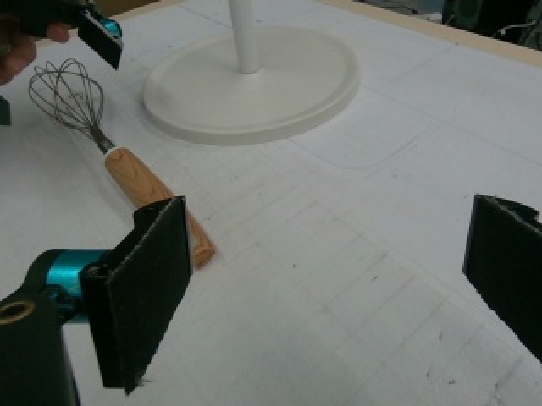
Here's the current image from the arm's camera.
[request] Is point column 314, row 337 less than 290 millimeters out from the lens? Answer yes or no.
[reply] yes
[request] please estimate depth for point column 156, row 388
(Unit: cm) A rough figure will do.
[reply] About 17 centimeters from the camera.
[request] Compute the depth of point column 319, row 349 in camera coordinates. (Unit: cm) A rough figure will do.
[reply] It's 17 centimeters away.
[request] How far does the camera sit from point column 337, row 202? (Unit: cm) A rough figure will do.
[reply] 24 centimeters from the camera.
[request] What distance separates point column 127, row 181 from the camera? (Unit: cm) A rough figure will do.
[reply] I'd say 25 centimeters.
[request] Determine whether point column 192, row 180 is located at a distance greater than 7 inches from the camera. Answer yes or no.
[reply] yes
